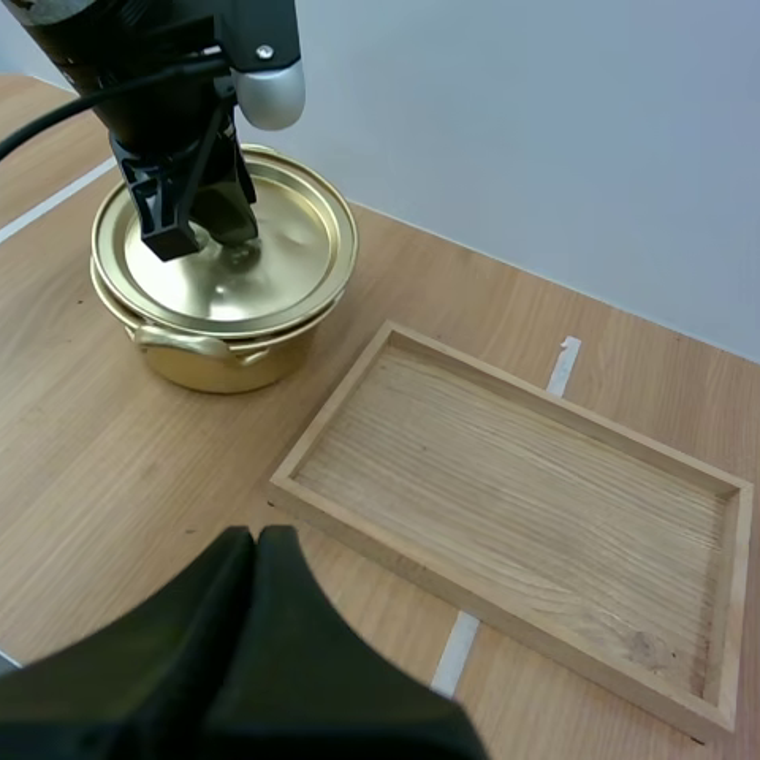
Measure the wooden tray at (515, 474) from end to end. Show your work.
Physical size ≈ 26.0 cm
Edge pixels: (331, 395), (743, 622)
Size in pixels = √((743 - 331)² + (622 - 395)²) = 470 px
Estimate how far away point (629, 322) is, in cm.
50.4
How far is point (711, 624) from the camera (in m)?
0.336
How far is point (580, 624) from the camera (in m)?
0.331
